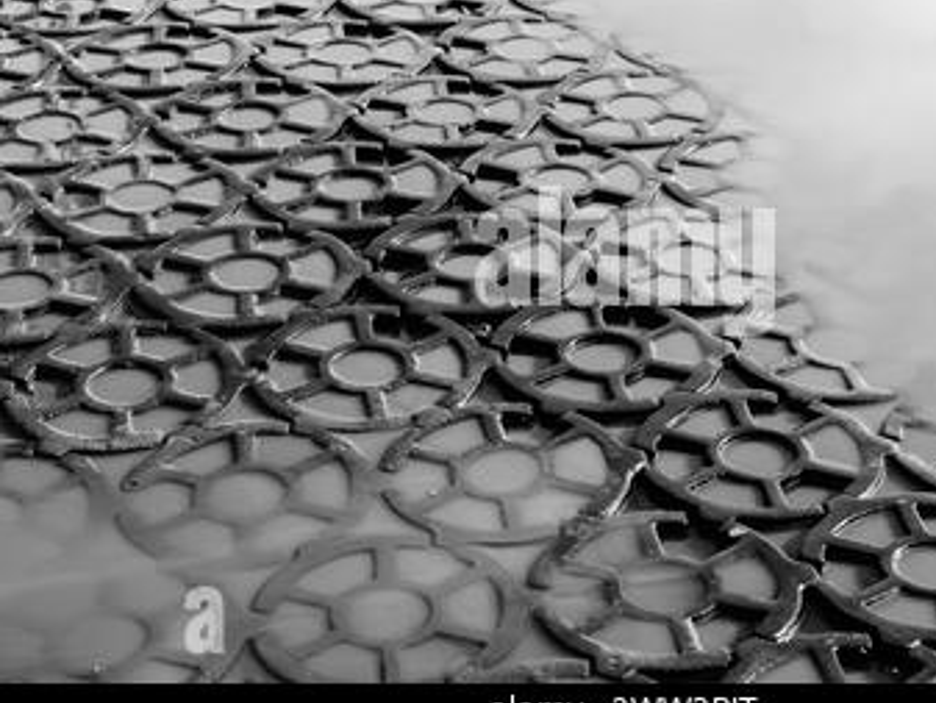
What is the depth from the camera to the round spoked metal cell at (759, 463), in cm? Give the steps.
Opposite edges: (636, 443), (884, 468)
Actual span parallel to the image plane ≈ 8.2 cm
Span in the image = √((884 - 636)² + (468 - 443)²) = 249 px
Focal length ≈ 4600 px
Depth = focal length · actual span / span in the image = 4600 · 8.2 / 249 = 151.5 cm
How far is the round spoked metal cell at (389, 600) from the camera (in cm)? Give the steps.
Opposite edges: (252, 609), (527, 609)
Actual span parallel to the image plane ≈ 8.6 cm
Span in the image = 527 - 252 = 275 px
Depth = focal length · actual span / span in the image = 4600 · 8.6 / 275 = 143.9 cm
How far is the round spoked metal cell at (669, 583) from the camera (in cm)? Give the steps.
Opposite edges: (533, 599), (807, 583)
Actual span parallel to the image plane ≈ 8.7 cm
Span in the image = √((807 - 533)² + (599 - 583)²) = 274 px
Depth = focal length · actual span / span in the image = 4600 · 8.7 / 274 = 146.1 cm
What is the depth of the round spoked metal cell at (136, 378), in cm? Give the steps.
Opposite edges: (4, 406), (241, 364)
Actual span parallel to the image plane ≈ 8.1 cm
Span in the image = √((241 - 4)² + (406 - 364)²) = 241 px
Depth = focal length · actual span / span in the image = 4600 · 8.1 / 241 = 154.6 cm
